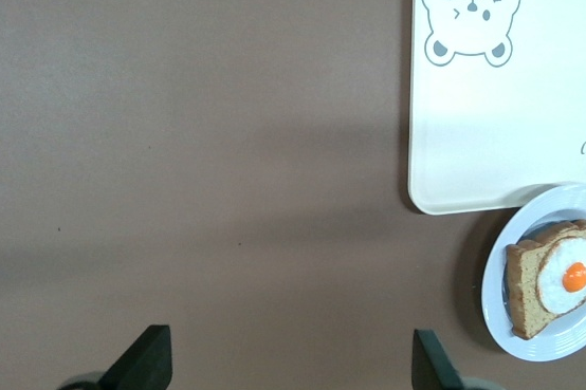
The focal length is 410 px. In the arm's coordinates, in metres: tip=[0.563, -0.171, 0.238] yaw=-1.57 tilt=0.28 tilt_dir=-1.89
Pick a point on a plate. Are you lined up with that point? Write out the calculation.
Plate: pixel (577, 201)
Spot straight below the gripper: (241, 218)
Error right in the picture ≈ 0.377 m
Error up in the picture ≈ -0.006 m (measured parallel to the ground, though from here the point appears above the landing spot)
Picture right, in the arm's axes = (cos(yaw), sin(yaw)) = (cos(-1.57), sin(-1.57)) = (0.001, -1.000)
Picture up, in the arm's axes = (-sin(yaw), cos(yaw)) = (1.000, 0.001)
Move = error right × picture right + error up × picture up = 0.377 × (0.001, -1.000) + (-0.006) × (1.000, 0.001) = (-0.006, -0.377) m
New position = tip + move = (0.563, -0.171) + (-0.006, -0.377) = (0.557, -0.548) m
Length of the move = √((-0.006)² + (-0.377)²) = 0.377 m
Lined up (within 0.02 m)? 0.377 ≥ 0.02, so no
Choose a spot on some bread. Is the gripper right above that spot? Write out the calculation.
Bread: pixel (528, 256)
Spot straight below the gripper: (241, 218)
Error right in the picture ≈ 0.299 m
Error up in the picture ≈ -0.058 m
Picture right, in the arm's axes = (cos(yaw), sin(yaw)) = (cos(-1.57), sin(-1.57)) = (0.001, -1.000)
Picture up, in the arm's axes = (-sin(yaw), cos(yaw)) = (1.000, 0.001)
Move = error right × picture right + error up × picture up = 0.299 × (0.001, -1.000) + (-0.058) × (1.000, 0.001) = (-0.058, -0.299) m
New position = tip + move = (0.563, -0.171) + (-0.058, -0.299) = (0.505, -0.470) m
Length of the move = √((-0.058)² + (-0.299)²) = 0.305 m
Lined up (within 0.02 m)? 0.305 ≥ 0.02, so no
